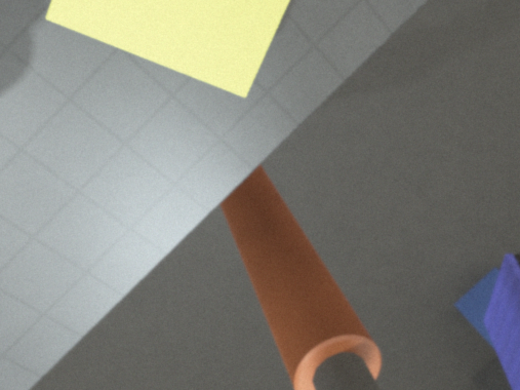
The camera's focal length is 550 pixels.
How far does the box at [166, 0] sit from the gripper fingertips? (Unit: m) Return JSON.

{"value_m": 0.241}

How far away from the fingertips is pixel [119, 241]? (Unit: m) Return JSON.

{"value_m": 0.362}

how far forward along the tool axis is pixel [79, 193] relative to the finger tips
(Unit: m) Return JSON.

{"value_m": 0.266}

Need the left-right offset of pixel [79, 193] wrt the fingertips. (Unit: m) Return JSON. Positive means left.

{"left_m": 0.126}

